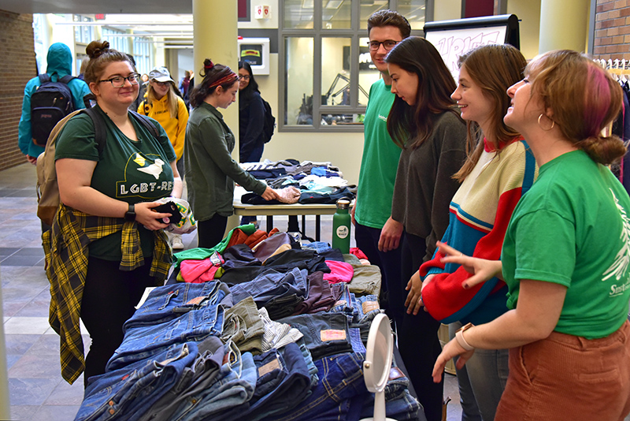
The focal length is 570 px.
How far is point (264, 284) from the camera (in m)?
2.01
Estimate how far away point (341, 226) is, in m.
3.08
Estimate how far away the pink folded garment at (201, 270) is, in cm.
227.5
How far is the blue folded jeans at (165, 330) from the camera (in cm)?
168.3
